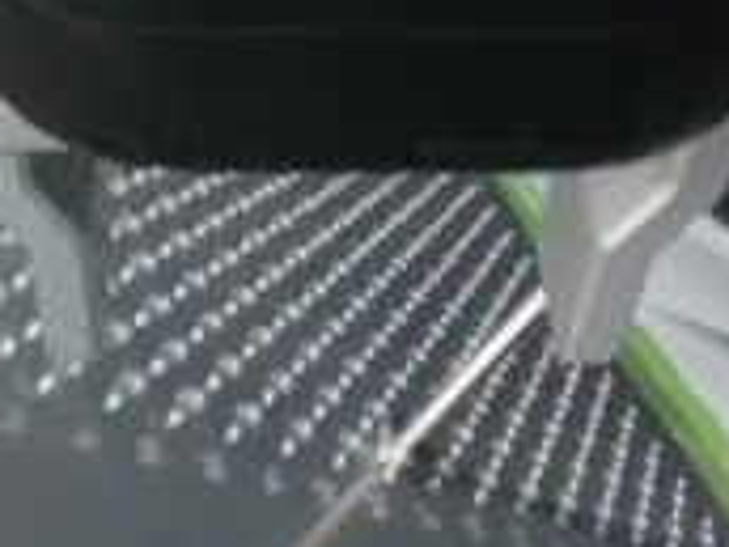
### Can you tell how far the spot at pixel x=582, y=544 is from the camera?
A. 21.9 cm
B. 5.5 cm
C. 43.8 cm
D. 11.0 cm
C.

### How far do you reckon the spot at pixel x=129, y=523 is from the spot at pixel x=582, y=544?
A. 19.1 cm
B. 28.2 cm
A.

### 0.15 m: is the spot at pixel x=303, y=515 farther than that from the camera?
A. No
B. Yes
B.

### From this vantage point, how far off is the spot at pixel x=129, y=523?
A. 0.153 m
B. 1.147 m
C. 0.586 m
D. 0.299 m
D.

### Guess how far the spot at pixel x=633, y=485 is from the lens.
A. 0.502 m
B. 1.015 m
A.

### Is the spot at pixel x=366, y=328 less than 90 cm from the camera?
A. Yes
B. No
A.

